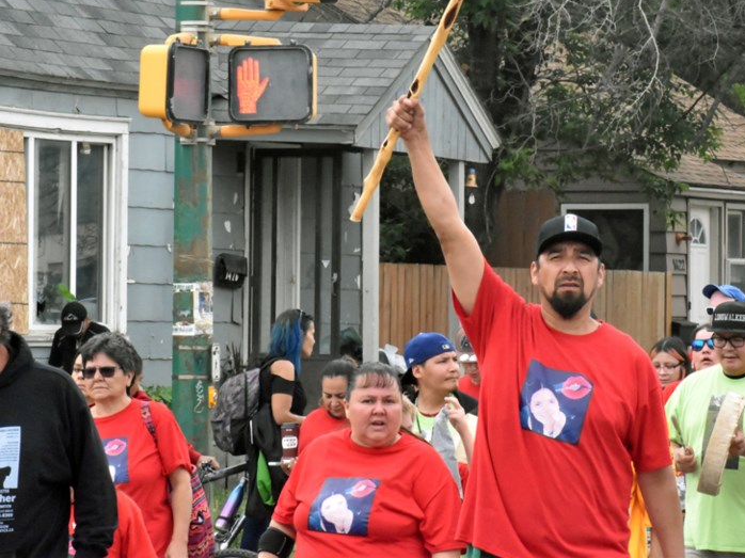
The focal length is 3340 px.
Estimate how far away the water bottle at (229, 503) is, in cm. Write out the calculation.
Edge pixels: (244, 480), (220, 531)
Real size ≈ 34.0 cm
Apparent size = √((244 - 220)² + (531 - 480)²) = 56 px
Distance = focal length × real size / apparent size = 3340 × 34.0 / 56 = 2027.9 cm
